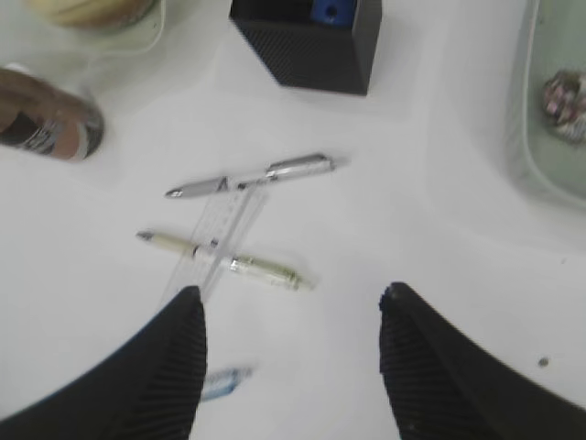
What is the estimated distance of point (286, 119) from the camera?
356 millimetres

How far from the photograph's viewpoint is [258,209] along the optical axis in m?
0.353

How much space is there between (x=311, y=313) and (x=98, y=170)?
0.718ft

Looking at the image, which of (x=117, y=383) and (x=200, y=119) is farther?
(x=200, y=119)

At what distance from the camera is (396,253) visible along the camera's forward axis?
1.073 feet

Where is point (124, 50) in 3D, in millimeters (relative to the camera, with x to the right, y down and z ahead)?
(-146, -131, 391)

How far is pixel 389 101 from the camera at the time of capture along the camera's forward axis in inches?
13.39

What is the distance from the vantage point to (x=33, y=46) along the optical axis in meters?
0.386

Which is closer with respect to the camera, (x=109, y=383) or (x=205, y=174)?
(x=109, y=383)

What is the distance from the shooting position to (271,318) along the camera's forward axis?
1.128ft

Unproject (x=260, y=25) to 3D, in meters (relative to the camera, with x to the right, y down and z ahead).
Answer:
(-0.019, -0.100, 0.254)

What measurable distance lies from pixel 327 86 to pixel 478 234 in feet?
0.499

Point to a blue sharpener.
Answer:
(329, 12)

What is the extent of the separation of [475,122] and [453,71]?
1.65 inches

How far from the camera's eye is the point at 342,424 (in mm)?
326

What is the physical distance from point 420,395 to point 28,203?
0.407 metres

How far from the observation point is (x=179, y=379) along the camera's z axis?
0.094 meters
